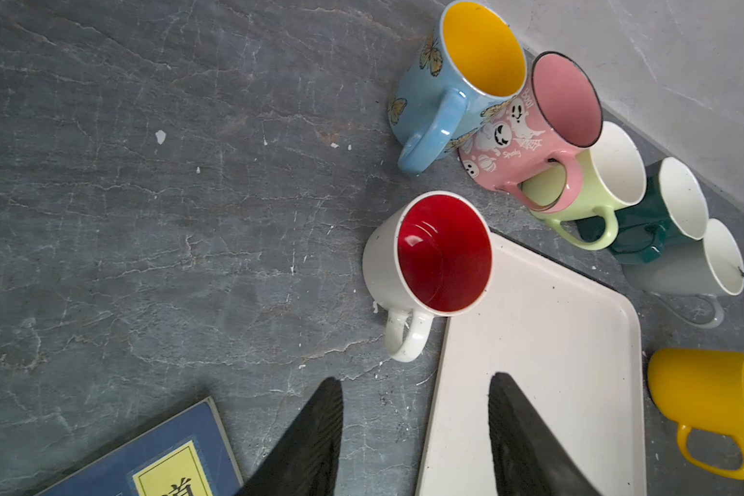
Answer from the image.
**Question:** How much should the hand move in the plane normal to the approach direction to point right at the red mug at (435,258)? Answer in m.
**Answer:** 0.017 right / 0.085 down

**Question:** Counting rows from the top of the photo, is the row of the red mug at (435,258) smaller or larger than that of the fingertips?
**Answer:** smaller

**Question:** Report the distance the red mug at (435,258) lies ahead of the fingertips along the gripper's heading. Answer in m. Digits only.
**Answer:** 0.193

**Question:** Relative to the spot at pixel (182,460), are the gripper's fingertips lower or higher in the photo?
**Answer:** higher

